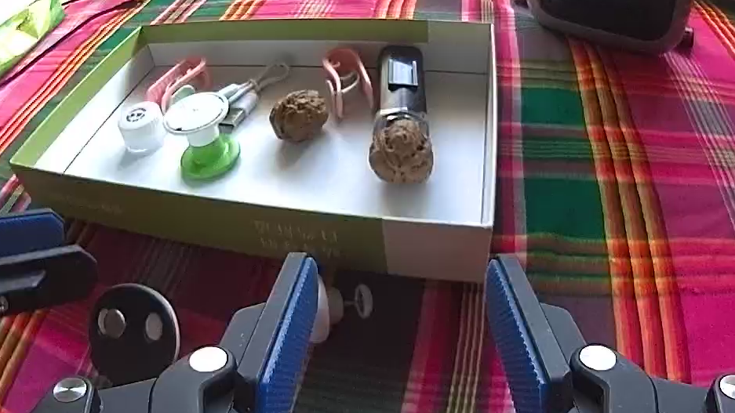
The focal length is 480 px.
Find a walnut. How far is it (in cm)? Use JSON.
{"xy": [298, 116], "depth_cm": 23.2}
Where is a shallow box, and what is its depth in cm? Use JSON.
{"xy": [420, 229], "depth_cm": 16.1}
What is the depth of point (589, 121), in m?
0.250
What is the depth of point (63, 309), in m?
0.173
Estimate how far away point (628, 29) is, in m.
0.283
